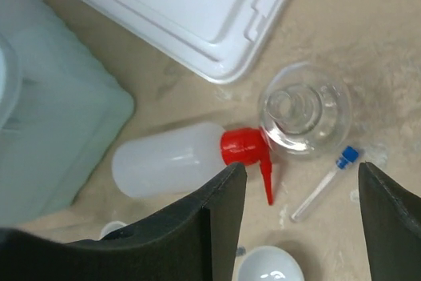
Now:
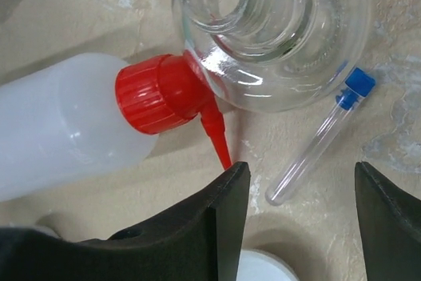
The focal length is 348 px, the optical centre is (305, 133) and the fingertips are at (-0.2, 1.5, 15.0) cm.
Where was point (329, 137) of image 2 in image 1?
[331, 183]
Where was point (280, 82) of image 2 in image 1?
[304, 146]
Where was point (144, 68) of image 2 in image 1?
[236, 133]
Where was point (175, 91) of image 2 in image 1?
[250, 146]
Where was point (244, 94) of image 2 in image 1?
[286, 151]
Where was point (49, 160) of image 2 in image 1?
[178, 174]
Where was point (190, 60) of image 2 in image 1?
[261, 131]
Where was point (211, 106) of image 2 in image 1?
[266, 157]
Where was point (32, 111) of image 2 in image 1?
[176, 148]
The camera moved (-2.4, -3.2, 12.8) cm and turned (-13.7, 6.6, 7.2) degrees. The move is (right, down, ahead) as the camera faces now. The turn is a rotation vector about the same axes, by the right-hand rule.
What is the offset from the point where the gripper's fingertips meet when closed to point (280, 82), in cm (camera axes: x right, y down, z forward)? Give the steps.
In image 1: (304, 146)
Lens distortion: small
Corrected for the turn = (304, 146) rotated by (13.7, -6.6, -7.2) degrees = (260, 64)
Disparity in x = 260 − 280 = -20 px
Pixels from centre = 260 − 305 = -45 px
Depth = (focal length × move right − pixels from centre × move ahead) ÷ disparity = (348 × (-2.4) − (-45) × 12.8) ÷ (-20) = (-835.2 − (-576)) ÷ (-20) = -259.2 ÷ (-20) = 13.0 cm
Right of the camera = (x − centre x) × depth ÷ focal length = (280 − 305) × 13.0 ÷ 348 = -0.9 cm
Down from the camera = (y − centre y) × depth ÷ focal length = (82 − 133) × 13.0 ÷ 348 = -1.9 cm
Offset = (right, down, depth) − fingertips = (-0.9, -1.9, 13.0) − (-0.2, 1.5, 15.0) = (-0.7, -3.4, -2.0) cm
Between the fingers? no
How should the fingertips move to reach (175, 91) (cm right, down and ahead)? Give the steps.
In image 1: (250, 146)
Lens distortion: small, but the shift is too small to rely on once the turn is undone
Estimated depth ≈ 15.0 cm
Right of the camera = (x − centre x) × depth ÷ focal length = (175 − 305) × 15.0 ÷ 348 = -5.6 cm
Down from the camera = (y − centre y) × depth ÷ focal length = (91 − 133) × 15.0 ÷ 348 = -1.8 cm
Offset = (right, down, depth) − fingertips = (-5.6, -1.8, 15.0) − (-0.2, 1.5, 15.0) = (-5.4, -3.3, 0.0) cm
Between the fingers? no
